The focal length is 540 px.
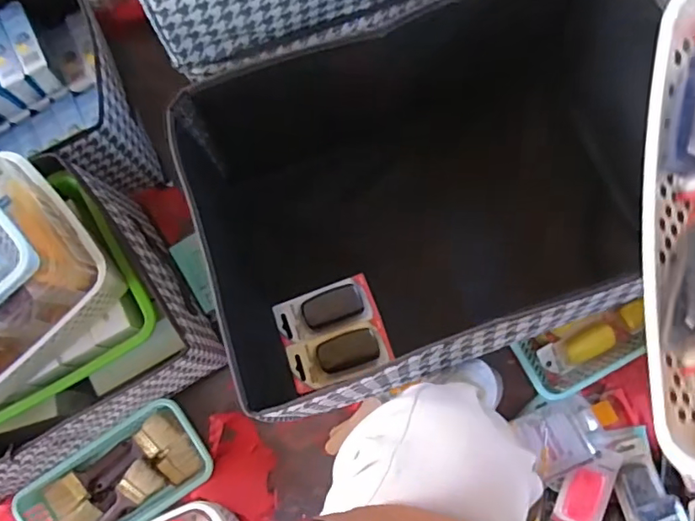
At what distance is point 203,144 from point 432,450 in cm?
38.4

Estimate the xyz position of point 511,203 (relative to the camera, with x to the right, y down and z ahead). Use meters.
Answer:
(0.184, -0.059, 0.625)

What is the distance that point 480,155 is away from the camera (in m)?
0.62

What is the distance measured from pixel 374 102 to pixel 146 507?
2.001ft

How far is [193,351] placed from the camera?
23.70 inches

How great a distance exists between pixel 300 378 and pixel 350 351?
0.206 feet

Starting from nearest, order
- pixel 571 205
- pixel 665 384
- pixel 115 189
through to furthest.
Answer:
pixel 665 384 < pixel 571 205 < pixel 115 189

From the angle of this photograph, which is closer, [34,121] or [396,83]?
[396,83]

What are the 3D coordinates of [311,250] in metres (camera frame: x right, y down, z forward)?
(-0.042, -0.007, 0.630)

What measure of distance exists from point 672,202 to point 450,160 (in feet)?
1.01

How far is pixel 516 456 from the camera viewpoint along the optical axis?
0.31m

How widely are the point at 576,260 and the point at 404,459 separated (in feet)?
1.27

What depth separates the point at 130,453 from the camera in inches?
28.00

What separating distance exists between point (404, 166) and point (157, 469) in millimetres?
520

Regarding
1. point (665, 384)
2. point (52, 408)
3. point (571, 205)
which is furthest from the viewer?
point (52, 408)

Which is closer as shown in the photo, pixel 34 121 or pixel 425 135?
pixel 425 135

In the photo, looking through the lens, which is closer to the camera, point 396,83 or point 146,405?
point 396,83

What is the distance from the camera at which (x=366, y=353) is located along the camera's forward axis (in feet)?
1.86

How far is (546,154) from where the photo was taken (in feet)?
1.99

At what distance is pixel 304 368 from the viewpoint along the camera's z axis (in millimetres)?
575

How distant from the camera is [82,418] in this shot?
57.9 centimetres

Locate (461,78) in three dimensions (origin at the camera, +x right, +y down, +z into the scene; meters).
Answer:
(0.120, -0.187, 0.608)

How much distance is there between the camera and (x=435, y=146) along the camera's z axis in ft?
2.06
